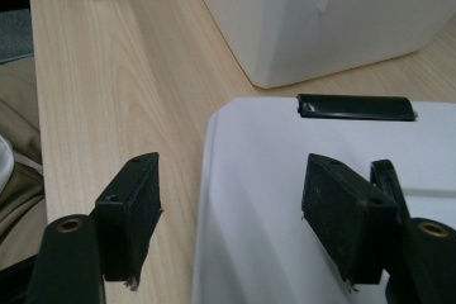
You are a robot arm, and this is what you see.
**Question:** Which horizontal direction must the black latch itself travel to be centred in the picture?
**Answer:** left

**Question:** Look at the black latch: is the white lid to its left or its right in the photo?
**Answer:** left

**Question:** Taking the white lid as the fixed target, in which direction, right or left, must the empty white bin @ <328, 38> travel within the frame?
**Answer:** left

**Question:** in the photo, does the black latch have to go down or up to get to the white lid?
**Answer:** down

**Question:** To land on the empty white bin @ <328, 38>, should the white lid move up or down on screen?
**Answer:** up

